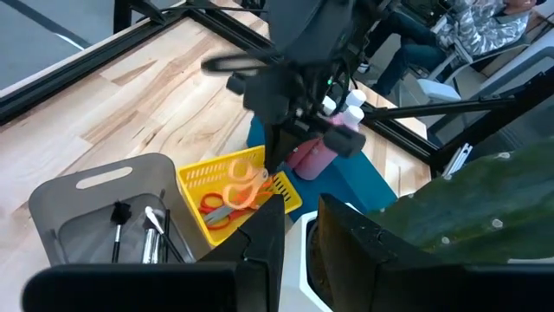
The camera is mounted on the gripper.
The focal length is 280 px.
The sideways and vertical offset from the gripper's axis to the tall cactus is 11.0 centimetres to the right and 3.6 centimetres down.
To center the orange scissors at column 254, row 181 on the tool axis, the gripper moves 4.8 centimetres to the left and 12.6 centimetres down.
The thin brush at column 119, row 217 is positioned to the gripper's left.
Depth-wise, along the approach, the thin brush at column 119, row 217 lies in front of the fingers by 19.9 centimetres.
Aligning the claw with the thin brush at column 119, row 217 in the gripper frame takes 20.6 centimetres to the left and 12.9 centimetres down.
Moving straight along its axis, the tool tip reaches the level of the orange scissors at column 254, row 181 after 30.1 centimetres.
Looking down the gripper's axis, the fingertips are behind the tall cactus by 5.0 centimetres.
